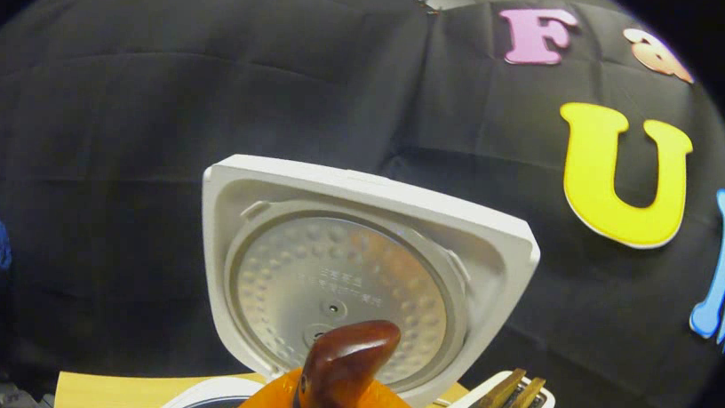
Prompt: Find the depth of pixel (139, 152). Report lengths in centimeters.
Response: It's roughly 57.2cm from the lens.

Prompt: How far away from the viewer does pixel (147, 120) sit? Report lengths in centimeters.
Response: It's roughly 56.4cm from the lens.

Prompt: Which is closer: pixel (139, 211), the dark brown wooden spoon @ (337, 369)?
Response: The dark brown wooden spoon @ (337, 369) is closest.

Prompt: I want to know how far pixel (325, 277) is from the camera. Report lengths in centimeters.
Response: 18.9cm from the camera.

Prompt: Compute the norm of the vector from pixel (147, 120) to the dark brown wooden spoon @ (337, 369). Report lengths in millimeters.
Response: 801mm

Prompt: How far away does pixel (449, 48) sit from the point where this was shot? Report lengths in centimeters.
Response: The camera is 69.6cm from pixel (449, 48).

